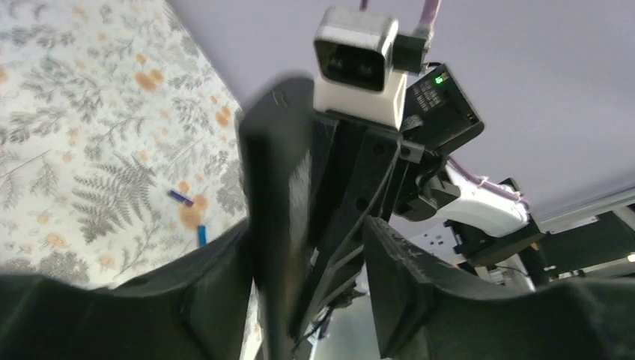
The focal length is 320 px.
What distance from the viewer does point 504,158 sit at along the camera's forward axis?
0.771 m

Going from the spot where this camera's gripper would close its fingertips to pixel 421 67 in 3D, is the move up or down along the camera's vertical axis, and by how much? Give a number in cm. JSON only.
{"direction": "up", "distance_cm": 8.5}

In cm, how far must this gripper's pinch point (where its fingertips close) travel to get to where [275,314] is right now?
4.3

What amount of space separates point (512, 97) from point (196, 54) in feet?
2.396

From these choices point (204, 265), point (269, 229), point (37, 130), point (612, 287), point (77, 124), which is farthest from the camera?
point (77, 124)

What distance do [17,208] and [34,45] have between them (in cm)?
24.3

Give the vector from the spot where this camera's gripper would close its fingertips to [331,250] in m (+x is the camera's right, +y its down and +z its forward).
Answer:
(0.009, 0.018, 0.028)

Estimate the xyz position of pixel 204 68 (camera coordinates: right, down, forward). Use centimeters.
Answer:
(-27.3, -27.2, 76.1)

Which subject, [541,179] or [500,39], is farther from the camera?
[541,179]

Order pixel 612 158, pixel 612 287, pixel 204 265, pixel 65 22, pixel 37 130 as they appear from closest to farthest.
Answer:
pixel 612 287 → pixel 204 265 → pixel 37 130 → pixel 65 22 → pixel 612 158

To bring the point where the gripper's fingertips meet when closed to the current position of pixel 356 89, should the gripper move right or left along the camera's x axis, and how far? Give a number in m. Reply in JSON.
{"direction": "right", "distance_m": 0.025}

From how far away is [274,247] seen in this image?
115 mm

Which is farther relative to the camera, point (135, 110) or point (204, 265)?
point (135, 110)

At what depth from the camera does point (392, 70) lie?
0.617ft

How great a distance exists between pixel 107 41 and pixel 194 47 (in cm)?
24.0

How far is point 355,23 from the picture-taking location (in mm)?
170

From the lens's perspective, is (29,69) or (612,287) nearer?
(612,287)

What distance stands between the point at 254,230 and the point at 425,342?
63 mm

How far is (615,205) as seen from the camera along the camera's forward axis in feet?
2.403

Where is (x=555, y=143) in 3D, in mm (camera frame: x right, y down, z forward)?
(541, -91, 730)

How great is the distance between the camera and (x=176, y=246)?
1.596 ft

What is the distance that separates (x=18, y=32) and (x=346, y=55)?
0.502 meters

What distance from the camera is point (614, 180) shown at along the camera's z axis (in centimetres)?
73.7

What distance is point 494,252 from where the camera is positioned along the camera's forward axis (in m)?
0.468

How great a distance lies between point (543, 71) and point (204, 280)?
0.817 m

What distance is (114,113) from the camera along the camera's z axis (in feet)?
1.629

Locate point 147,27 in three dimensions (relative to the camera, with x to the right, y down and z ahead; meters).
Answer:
(-0.352, -0.319, 0.653)
